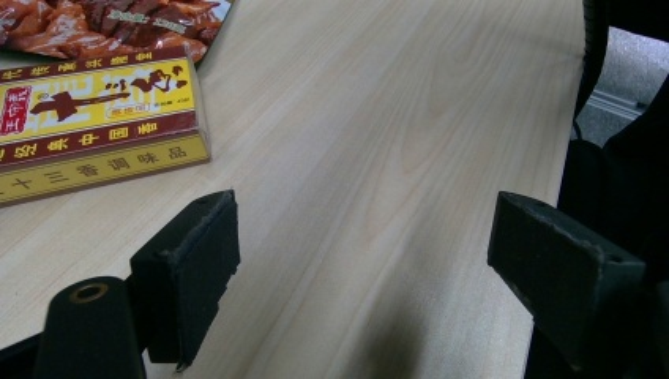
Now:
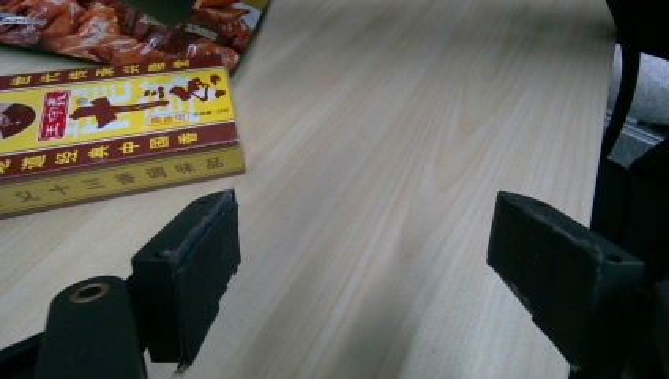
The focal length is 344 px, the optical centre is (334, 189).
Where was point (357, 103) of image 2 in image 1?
[325, 89]
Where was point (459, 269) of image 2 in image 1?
[423, 248]
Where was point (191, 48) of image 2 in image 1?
[159, 41]
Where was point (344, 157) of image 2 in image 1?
[311, 142]
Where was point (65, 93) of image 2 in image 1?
[26, 89]
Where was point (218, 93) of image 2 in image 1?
[179, 84]
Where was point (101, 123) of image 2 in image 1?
[61, 117]
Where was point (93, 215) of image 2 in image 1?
[59, 208]
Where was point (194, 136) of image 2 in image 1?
[154, 126]
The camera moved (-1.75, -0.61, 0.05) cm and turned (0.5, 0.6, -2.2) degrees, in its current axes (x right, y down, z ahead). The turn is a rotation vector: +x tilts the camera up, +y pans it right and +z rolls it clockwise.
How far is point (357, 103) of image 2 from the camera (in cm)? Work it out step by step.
Match in image 1: (325, 89)
Lens distortion: small
Without the rotation = (325, 89) rotated by (-0.5, -0.6, 2.2) degrees = (325, 92)
Shift in x = 325 − 357 = -32 px
Pixels from centre = 325 − 334 = -9 px
Depth = (focal length × move right − pixels from centre × move ahead) ÷ shift = (344 × (-1.75) − (-9) × 0.05) ÷ (-32) = (-602 − (-0.45)) ÷ (-32) = -601.55 ÷ (-32) = 18.8 cm
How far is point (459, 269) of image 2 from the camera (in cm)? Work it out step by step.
Match in image 1: (423, 248)
Lens distortion: small
Without the rotation = (423, 248) rotated by (-0.5, -0.6, 2.2) degrees = (417, 254)
Shift in x = 417 − 459 = -42 px
Pixels from centre = 417 − 334 = 83 px
Depth = (focal length × move right − pixels from centre × move ahead) ÷ shift = (344 × (-1.75) − 83 × 0.05) ÷ (-42) = (-602 − 4.15) ÷ (-42) = -606.15 ÷ (-42) = 14.4 cm
